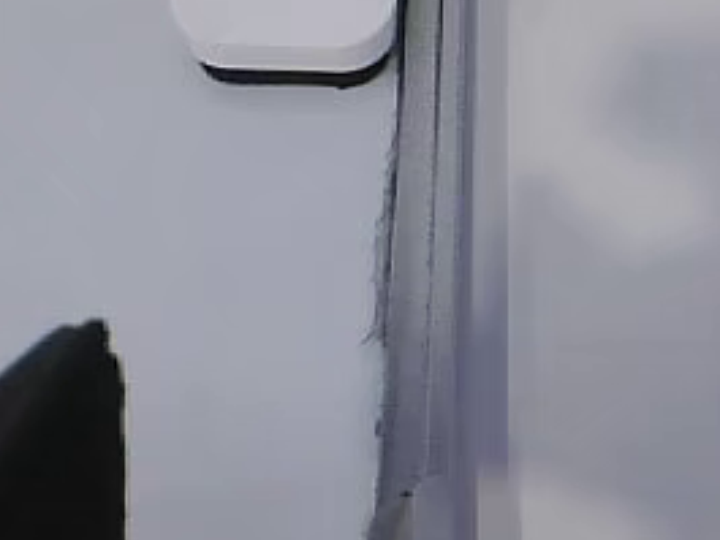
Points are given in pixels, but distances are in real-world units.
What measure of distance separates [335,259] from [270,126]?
4.7 centimetres

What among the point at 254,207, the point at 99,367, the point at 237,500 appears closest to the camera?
the point at 99,367

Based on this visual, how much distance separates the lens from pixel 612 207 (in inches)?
14.12

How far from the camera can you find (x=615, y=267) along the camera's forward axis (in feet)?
1.148

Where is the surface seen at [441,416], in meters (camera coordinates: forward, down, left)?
(0.321, 0.034, -0.019)

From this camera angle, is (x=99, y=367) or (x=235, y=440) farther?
(x=235, y=440)

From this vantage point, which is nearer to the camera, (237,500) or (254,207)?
(237,500)

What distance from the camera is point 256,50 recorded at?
14.11 inches

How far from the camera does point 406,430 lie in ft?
1.046

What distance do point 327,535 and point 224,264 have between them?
7.7 centimetres

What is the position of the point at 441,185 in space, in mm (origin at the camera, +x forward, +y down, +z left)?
(355, -22, -22)

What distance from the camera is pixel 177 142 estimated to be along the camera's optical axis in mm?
370

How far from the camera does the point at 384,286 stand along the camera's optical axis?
1.120ft

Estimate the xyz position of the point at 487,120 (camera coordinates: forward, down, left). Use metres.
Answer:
(0.376, -0.042, -0.036)

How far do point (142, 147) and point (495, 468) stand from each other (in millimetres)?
130

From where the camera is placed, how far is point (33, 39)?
0.392 metres

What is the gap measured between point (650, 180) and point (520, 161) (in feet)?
0.120

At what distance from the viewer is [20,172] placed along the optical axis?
36.8 centimetres

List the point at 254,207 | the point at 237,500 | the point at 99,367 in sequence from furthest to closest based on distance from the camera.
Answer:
the point at 254,207, the point at 237,500, the point at 99,367

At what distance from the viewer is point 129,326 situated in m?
0.341

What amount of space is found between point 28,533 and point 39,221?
26.7 cm

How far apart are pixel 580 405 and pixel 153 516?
0.342 feet

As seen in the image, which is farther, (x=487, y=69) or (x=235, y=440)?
(x=487, y=69)
